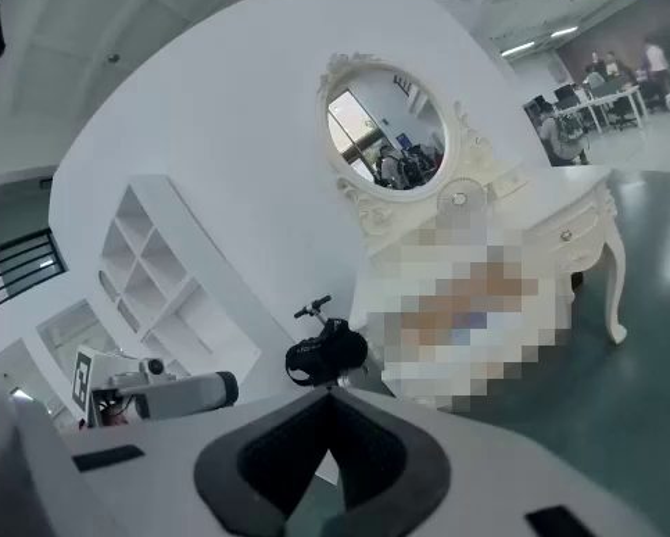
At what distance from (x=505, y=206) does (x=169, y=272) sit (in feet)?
5.289

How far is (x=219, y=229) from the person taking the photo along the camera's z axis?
1.068 meters

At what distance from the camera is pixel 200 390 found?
11.4 centimetres

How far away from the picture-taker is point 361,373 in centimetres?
83.1

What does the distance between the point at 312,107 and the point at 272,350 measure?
1186 mm

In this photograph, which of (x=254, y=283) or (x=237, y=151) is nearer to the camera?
(x=237, y=151)

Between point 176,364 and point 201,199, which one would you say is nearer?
point 201,199

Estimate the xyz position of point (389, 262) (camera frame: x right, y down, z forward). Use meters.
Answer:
(0.219, -0.024, 0.837)

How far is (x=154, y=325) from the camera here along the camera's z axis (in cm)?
110.9

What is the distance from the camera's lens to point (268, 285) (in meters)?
1.124

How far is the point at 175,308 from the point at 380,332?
139.7 cm

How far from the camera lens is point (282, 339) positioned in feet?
3.761

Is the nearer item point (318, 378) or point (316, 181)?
point (318, 378)

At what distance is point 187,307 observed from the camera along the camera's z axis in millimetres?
1314

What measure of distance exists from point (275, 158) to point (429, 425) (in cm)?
107.4

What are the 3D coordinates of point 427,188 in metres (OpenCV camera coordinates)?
(0.382, -0.339, 0.811)

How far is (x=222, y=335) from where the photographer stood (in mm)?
1344

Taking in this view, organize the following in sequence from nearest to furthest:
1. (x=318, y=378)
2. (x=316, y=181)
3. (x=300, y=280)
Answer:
(x=318, y=378)
(x=316, y=181)
(x=300, y=280)

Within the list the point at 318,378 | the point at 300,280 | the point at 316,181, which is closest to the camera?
the point at 318,378

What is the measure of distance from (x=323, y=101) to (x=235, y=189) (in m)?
0.584

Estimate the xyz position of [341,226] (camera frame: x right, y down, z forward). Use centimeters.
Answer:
(3.2, -19.4, 96.8)

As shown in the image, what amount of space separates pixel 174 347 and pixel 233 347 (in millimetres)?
424

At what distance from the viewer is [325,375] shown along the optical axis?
77.9cm
